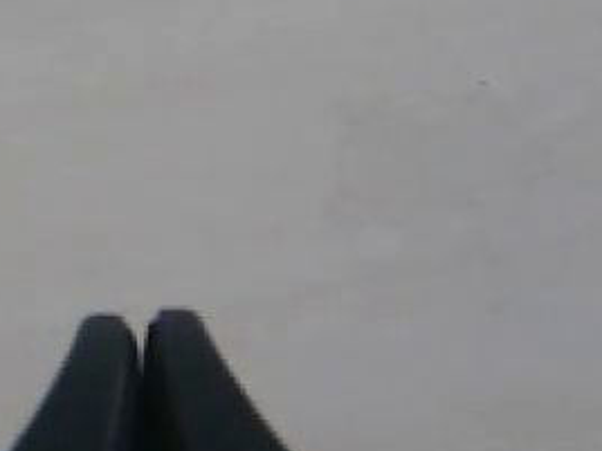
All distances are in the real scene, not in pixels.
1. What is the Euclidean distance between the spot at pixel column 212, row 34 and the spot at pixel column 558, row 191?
Close to 172 mm.
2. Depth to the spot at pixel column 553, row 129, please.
430 mm.
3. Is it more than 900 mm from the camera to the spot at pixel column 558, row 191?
Nope
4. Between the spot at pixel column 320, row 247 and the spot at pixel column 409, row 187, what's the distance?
My estimate is 45 mm.
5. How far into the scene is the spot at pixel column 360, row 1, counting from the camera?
507 mm, roughly.
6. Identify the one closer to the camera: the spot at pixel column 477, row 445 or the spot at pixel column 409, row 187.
That would be the spot at pixel column 477, row 445.
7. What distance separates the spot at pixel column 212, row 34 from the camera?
Estimated at 493 mm.
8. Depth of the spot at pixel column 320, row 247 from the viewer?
Approximately 386 mm.
